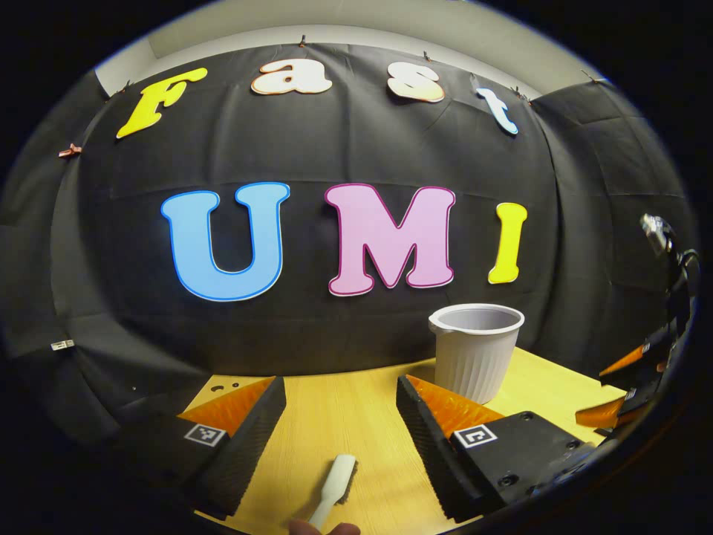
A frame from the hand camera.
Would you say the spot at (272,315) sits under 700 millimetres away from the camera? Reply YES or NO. YES
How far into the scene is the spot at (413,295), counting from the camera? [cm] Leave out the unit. 61.4
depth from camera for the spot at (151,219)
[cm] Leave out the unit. 41.9
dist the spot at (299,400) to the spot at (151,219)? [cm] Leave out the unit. 66.4
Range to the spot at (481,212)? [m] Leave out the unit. 0.604
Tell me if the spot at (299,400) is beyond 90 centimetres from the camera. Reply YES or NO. NO
